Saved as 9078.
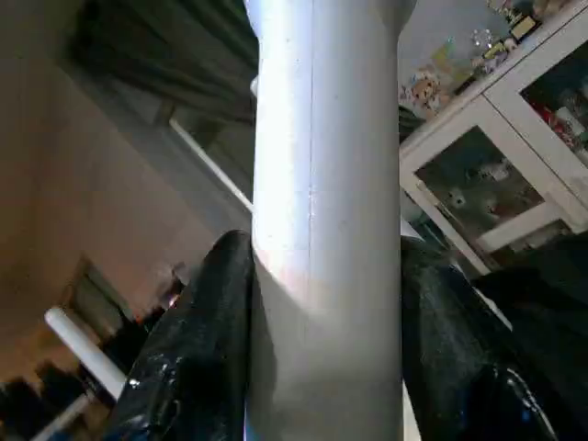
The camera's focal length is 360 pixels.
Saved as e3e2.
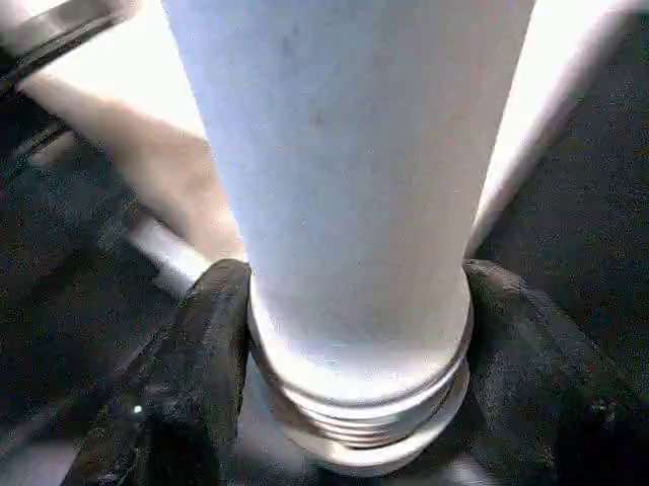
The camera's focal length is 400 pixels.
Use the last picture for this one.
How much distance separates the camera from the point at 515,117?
16.7 cm

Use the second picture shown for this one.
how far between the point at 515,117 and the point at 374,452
14.4 cm

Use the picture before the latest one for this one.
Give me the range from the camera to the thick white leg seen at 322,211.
8.5 cm

